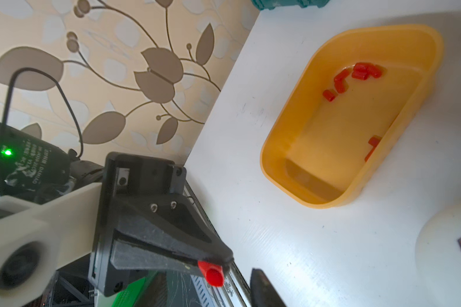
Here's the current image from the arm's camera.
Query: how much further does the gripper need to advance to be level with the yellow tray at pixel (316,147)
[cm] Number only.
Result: 27.4
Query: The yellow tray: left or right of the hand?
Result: right
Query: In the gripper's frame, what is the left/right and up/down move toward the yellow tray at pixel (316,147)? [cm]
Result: right: 19.8 and down: 3.4
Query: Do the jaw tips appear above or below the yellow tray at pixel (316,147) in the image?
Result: below
